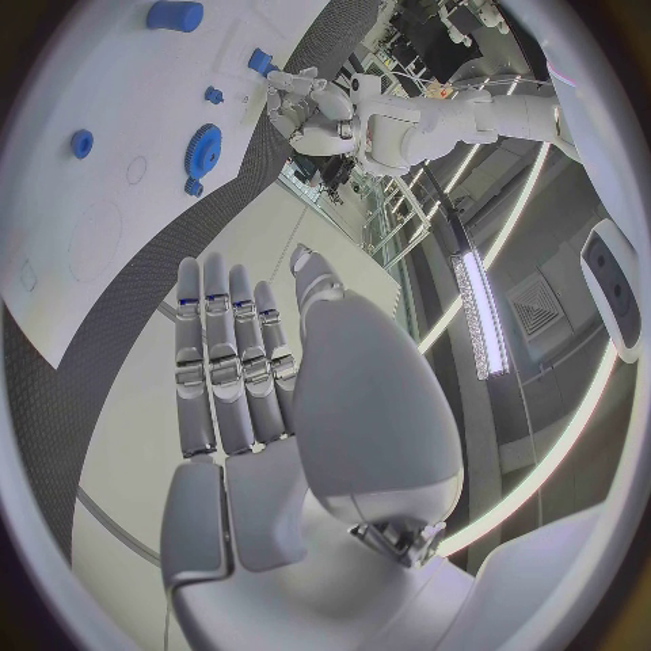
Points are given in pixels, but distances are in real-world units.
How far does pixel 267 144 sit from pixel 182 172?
0.964 ft

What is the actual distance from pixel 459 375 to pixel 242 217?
2708 millimetres

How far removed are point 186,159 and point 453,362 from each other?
2.77m

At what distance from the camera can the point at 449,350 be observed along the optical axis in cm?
214.1

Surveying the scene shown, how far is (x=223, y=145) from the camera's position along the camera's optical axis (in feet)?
0.69

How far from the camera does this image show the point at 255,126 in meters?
0.26

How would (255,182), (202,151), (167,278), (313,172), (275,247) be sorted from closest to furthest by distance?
1. (202,151)
2. (167,278)
3. (255,182)
4. (275,247)
5. (313,172)

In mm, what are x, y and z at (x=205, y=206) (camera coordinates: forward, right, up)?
(283, -217, 181)

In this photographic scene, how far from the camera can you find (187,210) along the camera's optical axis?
0.23 metres

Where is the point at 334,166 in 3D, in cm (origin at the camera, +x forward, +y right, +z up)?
(168.8, 15.9, 136.6)

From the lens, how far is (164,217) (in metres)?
0.18

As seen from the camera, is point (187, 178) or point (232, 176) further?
point (232, 176)

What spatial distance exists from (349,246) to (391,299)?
51.5cm

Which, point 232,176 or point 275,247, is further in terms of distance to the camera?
point 275,247

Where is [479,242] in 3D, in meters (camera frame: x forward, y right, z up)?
(2.250, 2.662, 1.109)

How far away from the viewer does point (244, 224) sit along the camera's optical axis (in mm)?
1138

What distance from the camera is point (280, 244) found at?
50.60 inches

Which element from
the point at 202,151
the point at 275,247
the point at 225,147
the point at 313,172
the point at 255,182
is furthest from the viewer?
the point at 313,172

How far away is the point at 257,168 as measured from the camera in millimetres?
407

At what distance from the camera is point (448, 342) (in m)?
2.20

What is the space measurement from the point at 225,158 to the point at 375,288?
4.427 ft

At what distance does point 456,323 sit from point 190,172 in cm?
280.3
